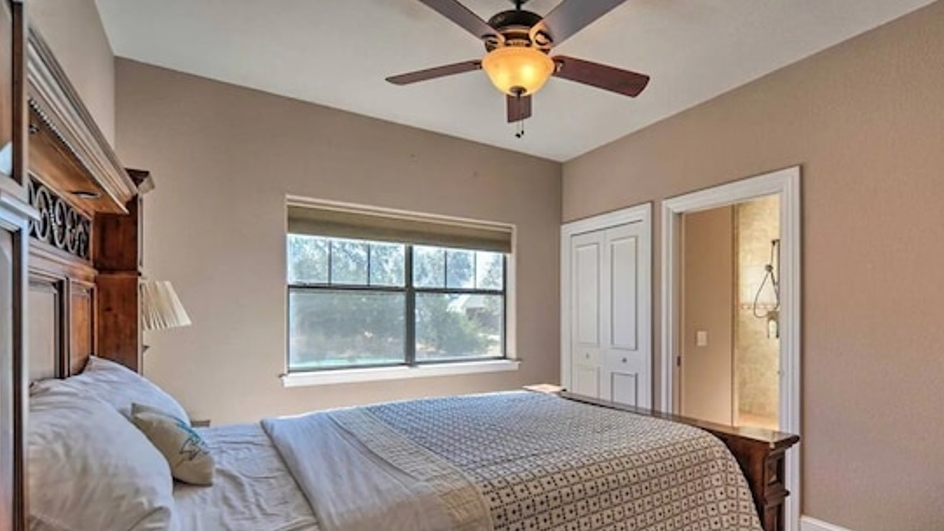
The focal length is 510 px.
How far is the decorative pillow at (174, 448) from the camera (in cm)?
152.5
